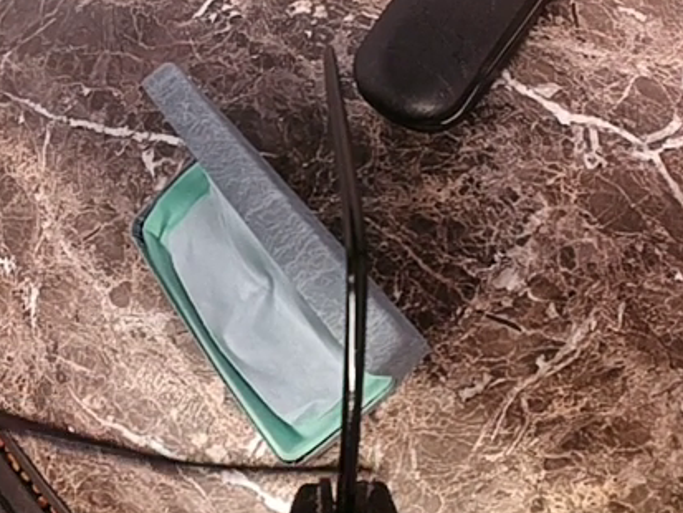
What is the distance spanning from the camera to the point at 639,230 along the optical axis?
22.9cm

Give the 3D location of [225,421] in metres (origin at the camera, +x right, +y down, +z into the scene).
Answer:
(-0.058, 0.083, 0.273)

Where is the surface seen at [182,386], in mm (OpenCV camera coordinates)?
(-83, 69, 285)

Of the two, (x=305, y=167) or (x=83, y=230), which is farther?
(x=83, y=230)

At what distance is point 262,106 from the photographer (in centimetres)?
30.9

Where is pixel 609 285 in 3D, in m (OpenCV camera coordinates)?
(0.117, 0.014, 0.229)

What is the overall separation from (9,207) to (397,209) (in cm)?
28.7

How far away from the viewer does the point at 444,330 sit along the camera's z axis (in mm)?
249

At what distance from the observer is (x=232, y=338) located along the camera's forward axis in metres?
0.27

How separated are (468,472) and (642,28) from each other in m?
0.23

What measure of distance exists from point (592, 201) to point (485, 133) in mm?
62

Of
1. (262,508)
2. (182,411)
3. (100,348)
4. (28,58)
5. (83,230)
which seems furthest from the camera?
(28,58)

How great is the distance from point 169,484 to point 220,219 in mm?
143

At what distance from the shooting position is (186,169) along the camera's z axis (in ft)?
0.97

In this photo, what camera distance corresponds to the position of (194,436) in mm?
276

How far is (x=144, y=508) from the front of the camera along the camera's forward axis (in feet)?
0.90

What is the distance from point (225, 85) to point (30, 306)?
19.3 cm

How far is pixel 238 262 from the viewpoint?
0.28 m

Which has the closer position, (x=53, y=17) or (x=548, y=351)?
(x=548, y=351)

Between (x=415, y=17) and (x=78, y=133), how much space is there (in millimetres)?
244

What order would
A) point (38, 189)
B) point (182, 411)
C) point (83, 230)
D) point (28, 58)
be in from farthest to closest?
point (28, 58)
point (38, 189)
point (83, 230)
point (182, 411)

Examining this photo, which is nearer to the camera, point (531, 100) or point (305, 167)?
point (531, 100)

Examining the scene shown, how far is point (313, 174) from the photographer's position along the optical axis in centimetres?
28.9
